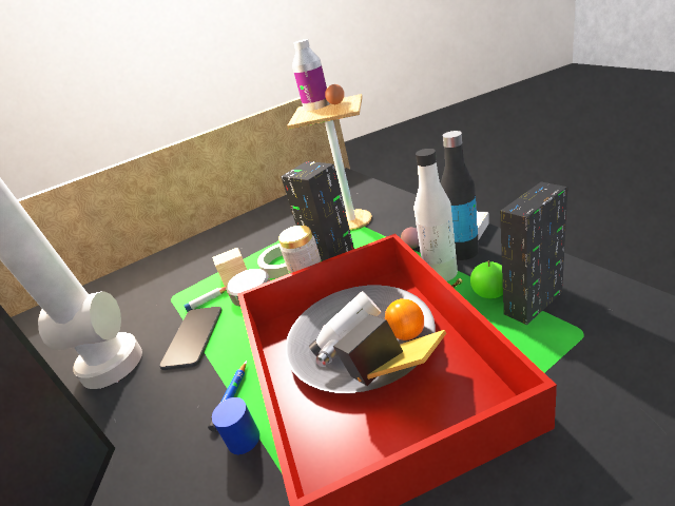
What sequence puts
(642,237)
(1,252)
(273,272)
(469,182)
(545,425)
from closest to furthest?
1. (545,425)
2. (1,252)
3. (469,182)
4. (273,272)
5. (642,237)

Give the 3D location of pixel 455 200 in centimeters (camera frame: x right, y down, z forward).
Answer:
(20.1, -8.9, 75.4)

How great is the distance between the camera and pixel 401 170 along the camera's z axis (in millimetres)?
2910

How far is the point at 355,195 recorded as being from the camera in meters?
1.160

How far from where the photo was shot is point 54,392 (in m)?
0.450

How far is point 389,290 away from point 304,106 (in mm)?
440

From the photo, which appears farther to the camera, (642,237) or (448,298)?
(642,237)

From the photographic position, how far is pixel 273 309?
0.782 meters

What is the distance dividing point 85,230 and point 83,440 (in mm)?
695

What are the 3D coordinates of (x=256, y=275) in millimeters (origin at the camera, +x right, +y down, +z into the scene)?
(-159, 45, 866)

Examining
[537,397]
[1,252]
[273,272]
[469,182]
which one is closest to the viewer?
[537,397]

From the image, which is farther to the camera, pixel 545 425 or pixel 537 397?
pixel 545 425

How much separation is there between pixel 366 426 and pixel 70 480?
32.9 cm

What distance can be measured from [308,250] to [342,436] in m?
0.324

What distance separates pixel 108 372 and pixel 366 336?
18.05 inches

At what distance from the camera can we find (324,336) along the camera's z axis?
0.652 meters

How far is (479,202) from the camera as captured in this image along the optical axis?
231.7 centimetres

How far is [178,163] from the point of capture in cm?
109.1

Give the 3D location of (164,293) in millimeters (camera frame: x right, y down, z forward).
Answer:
(-377, 88, 959)

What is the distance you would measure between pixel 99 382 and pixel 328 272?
16.63 inches

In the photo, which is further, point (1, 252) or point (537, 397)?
point (1, 252)

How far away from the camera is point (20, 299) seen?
1.021 metres

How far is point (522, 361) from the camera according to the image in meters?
0.503
